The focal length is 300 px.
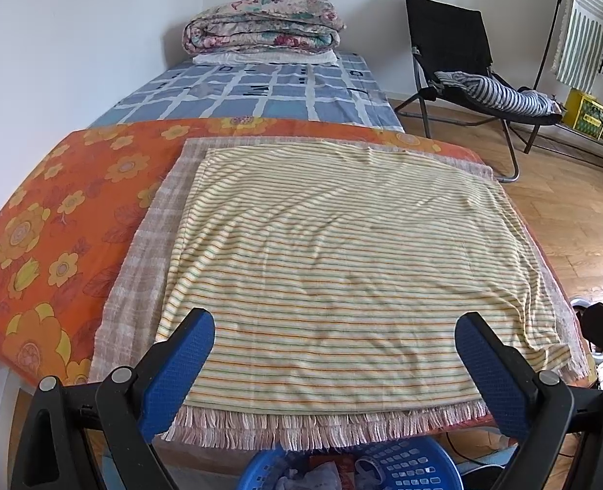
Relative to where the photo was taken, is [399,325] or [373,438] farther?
[399,325]

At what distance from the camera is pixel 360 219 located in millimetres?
426

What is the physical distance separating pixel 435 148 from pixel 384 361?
57.0cm

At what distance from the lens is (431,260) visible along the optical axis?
38.5 cm

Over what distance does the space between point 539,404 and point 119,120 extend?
1052mm

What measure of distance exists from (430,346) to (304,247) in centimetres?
19.8

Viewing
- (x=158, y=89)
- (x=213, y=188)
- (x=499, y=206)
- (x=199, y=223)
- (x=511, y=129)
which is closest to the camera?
(x=199, y=223)

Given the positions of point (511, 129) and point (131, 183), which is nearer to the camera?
point (131, 183)

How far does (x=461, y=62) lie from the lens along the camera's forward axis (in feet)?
4.104

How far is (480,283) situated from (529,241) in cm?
19.3

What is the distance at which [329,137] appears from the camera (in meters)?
0.628

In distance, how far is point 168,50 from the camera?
1.161 m

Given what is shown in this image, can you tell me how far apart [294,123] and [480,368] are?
0.671 meters

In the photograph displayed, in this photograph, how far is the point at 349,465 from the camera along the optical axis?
16.82 inches

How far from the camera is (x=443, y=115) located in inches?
65.20

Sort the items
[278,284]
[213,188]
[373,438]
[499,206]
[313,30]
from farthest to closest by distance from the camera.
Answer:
[313,30] → [499,206] → [213,188] → [278,284] → [373,438]

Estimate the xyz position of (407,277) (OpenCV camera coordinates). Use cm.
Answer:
(13.3, 4.3, 36.3)

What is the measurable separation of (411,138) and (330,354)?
1.945 feet

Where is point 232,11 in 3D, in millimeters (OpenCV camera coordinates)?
(-333, -1001, 994)

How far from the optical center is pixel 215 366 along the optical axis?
0.277 meters

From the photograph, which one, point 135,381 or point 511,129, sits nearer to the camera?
point 135,381

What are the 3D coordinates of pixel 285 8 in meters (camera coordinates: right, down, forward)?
(-0.097, -1.006, 0.991)

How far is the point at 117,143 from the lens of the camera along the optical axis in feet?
1.979
